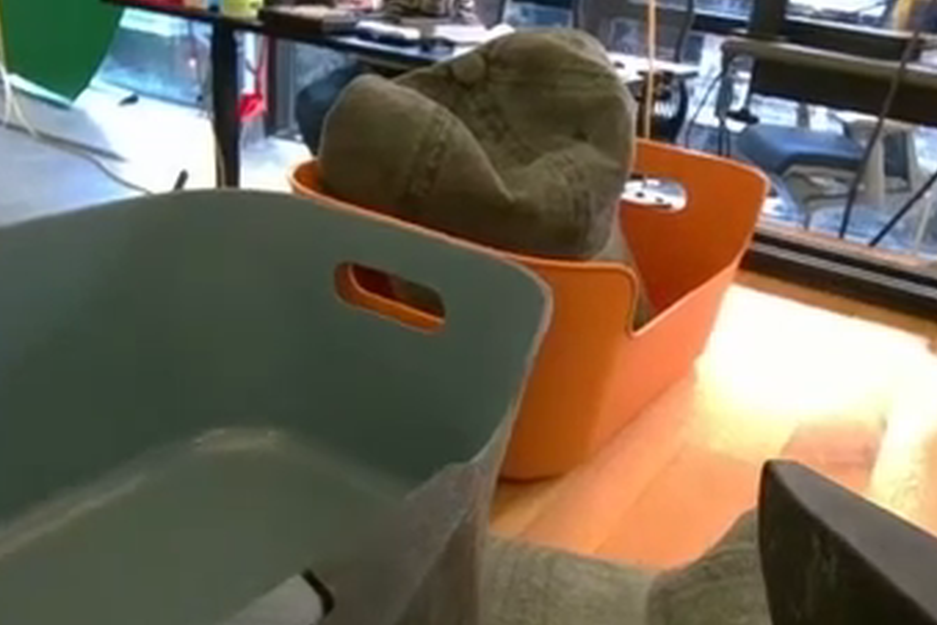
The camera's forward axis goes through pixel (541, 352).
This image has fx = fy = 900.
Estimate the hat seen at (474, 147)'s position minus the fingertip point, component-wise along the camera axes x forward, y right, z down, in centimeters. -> 32.6, -4.3, -11.8
